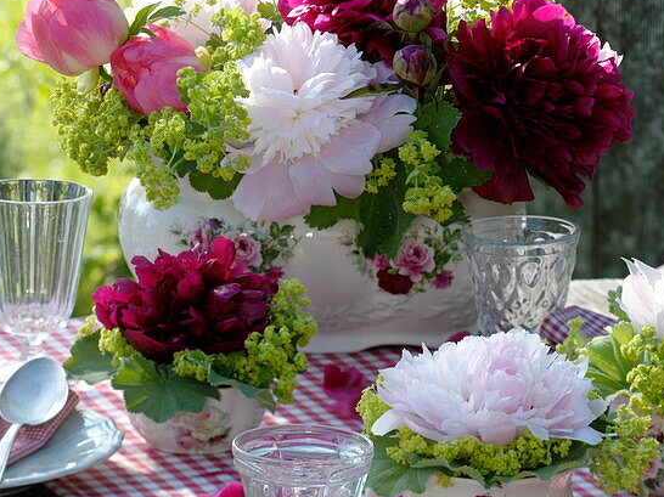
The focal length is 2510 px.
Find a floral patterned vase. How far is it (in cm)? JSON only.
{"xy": [327, 267], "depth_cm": 182.4}
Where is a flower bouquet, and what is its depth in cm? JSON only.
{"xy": [333, 103], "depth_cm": 169.4}
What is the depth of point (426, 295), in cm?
184.3
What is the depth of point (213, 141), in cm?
170.7
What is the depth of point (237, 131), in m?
1.688
